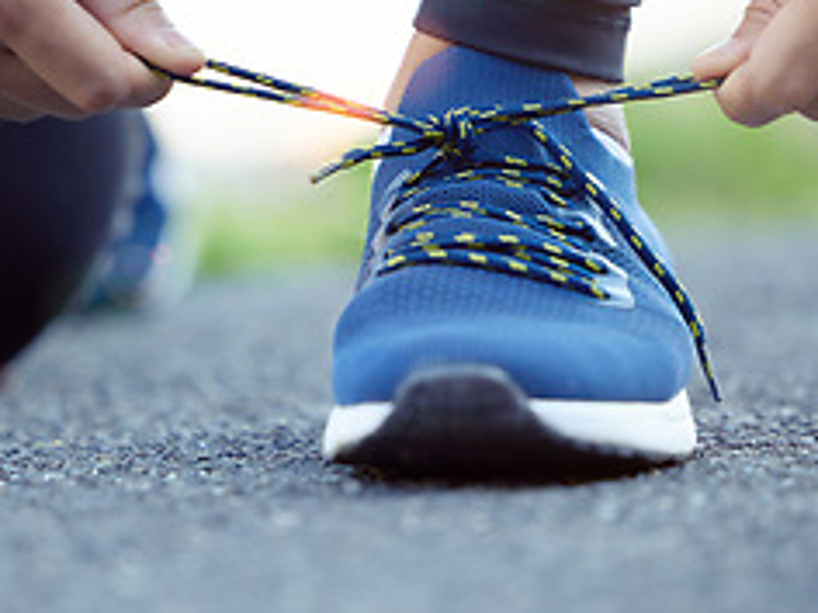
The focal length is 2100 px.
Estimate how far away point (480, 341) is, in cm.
60.4
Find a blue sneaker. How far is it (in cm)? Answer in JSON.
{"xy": [511, 296], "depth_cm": 63.7}
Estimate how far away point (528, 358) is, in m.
0.602
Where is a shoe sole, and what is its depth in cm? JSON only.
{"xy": [504, 431], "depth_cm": 57.7}
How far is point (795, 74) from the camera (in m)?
0.602
